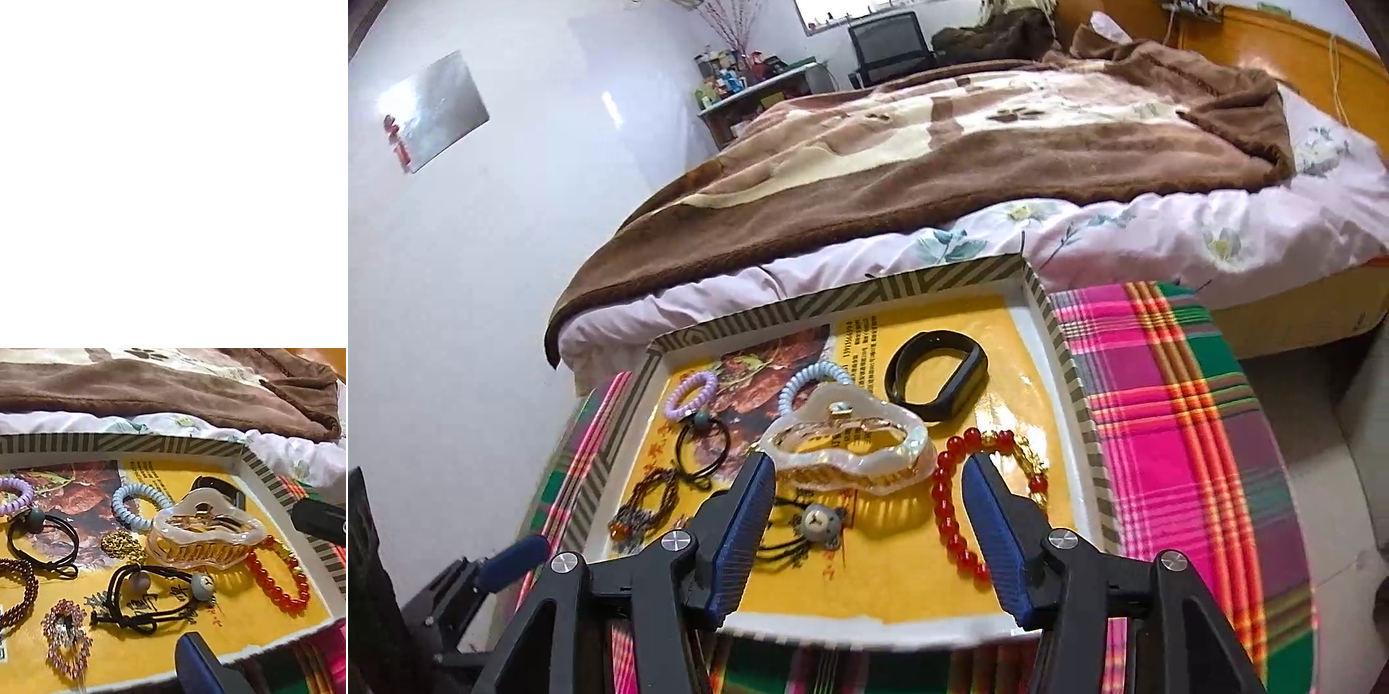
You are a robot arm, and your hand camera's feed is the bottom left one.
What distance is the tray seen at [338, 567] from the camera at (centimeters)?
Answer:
27.7 cm
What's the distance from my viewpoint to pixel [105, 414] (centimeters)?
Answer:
54.6 cm
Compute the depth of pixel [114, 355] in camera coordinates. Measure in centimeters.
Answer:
85.8 cm
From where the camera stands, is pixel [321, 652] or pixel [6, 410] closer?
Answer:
pixel [321, 652]
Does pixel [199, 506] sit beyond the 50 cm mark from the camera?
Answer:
no
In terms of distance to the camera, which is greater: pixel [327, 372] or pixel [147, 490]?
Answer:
pixel [327, 372]
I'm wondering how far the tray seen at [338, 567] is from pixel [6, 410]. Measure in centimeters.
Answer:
49.5 cm
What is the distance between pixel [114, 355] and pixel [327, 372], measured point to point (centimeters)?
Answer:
88.2 cm
